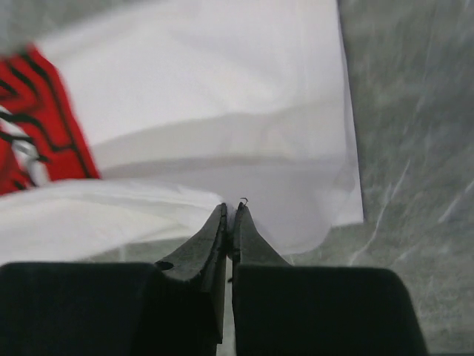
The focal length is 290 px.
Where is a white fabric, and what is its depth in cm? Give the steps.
Pixel: (221, 96)
Edge pixels: (87, 140), (351, 114)
Size in pixels = √((351 - 87)² + (140 - 114)²) = 265 px
Physical size ≈ 22.2 cm
Distance = focal length · physical size / size in pixels = 290 · 22.2 / 265 = 24.3 cm
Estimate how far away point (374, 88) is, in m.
0.20
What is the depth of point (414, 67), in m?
0.20
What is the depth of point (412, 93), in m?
0.20
